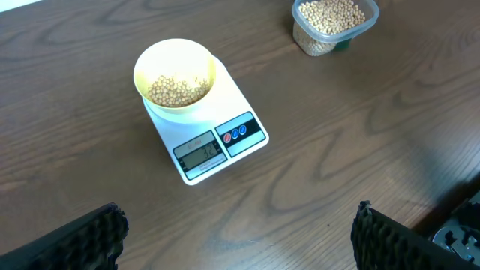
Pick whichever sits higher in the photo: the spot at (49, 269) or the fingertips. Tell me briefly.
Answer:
In the photo, the fingertips appear higher than the spot at (49, 269).
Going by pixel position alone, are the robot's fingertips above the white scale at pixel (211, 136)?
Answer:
No.
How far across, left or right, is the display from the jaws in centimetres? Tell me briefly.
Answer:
Around 5.8 cm left.
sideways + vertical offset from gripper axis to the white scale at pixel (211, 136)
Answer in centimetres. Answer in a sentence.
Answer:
It's 4.8 cm left and 9.8 cm down in the gripper's frame.
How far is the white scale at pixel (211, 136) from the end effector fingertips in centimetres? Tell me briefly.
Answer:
About 29.4 cm straight-line.
